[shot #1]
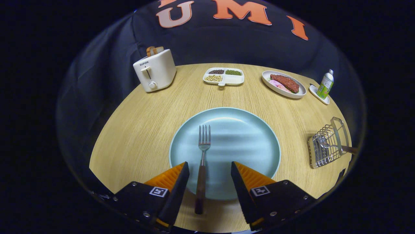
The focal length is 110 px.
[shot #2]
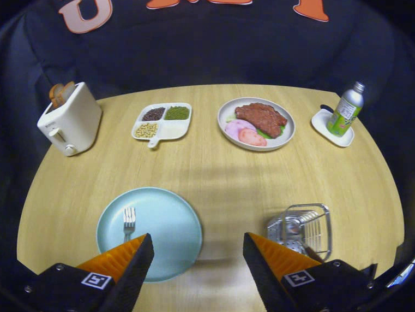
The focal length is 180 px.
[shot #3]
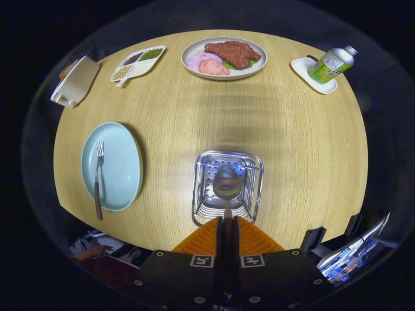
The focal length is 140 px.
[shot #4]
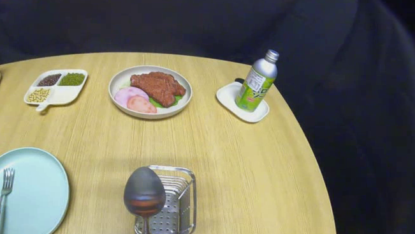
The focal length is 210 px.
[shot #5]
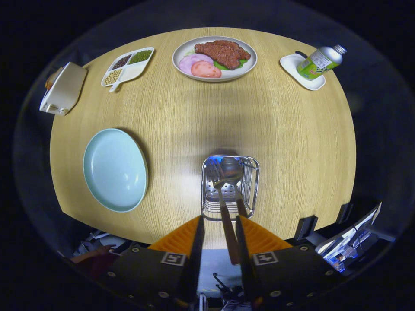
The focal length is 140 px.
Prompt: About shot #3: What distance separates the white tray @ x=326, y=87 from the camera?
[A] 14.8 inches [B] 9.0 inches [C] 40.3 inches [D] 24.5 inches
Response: B

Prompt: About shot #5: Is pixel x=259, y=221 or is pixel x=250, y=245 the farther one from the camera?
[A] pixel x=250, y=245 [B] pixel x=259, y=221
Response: B

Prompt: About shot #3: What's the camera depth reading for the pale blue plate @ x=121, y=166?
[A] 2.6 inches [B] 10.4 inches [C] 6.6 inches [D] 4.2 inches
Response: B

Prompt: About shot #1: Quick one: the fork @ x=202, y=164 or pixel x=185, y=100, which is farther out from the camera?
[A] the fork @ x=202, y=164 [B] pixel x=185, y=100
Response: B

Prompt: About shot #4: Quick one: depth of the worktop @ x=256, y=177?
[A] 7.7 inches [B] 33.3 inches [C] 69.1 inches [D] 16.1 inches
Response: D

